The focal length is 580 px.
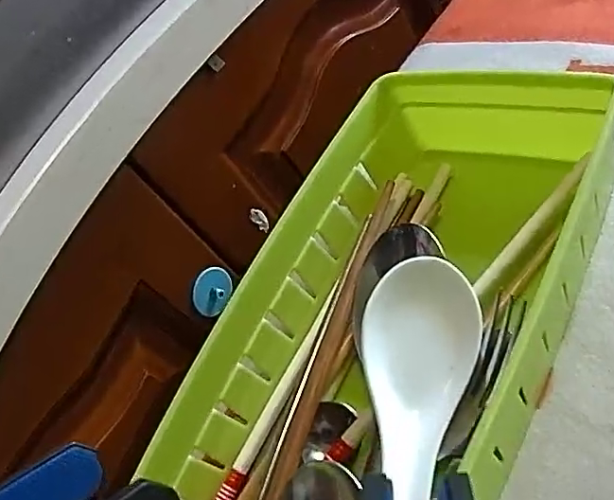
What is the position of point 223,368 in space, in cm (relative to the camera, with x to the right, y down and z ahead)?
(-3.3, 4.5, 21.9)

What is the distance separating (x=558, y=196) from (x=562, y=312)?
0.165 ft

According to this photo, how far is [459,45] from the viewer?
0.341 meters

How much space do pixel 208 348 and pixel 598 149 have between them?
15.8 centimetres

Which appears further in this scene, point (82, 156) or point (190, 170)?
point (190, 170)

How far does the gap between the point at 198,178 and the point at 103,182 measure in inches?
3.54

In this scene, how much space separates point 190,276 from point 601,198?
28.8 centimetres

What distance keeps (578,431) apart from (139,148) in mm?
307

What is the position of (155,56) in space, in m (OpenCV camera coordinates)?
(-0.097, -0.121, 0.340)

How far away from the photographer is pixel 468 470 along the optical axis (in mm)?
136

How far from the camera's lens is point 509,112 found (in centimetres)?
24.0

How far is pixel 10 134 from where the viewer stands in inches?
13.01

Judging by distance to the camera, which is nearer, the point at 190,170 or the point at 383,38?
the point at 190,170

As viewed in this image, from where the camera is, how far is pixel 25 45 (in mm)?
327

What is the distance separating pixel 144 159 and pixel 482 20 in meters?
0.236

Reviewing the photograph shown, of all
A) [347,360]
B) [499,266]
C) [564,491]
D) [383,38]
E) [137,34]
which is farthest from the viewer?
[383,38]

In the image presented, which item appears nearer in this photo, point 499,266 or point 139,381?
point 499,266

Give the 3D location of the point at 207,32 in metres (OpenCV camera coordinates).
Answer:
(-0.069, -0.145, 0.364)

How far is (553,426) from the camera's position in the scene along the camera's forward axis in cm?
17.4

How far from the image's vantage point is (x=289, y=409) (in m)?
0.214

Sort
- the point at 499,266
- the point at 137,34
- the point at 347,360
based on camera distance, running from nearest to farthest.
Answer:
the point at 499,266, the point at 347,360, the point at 137,34

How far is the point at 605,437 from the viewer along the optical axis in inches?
6.39

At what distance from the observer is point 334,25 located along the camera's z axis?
489 mm
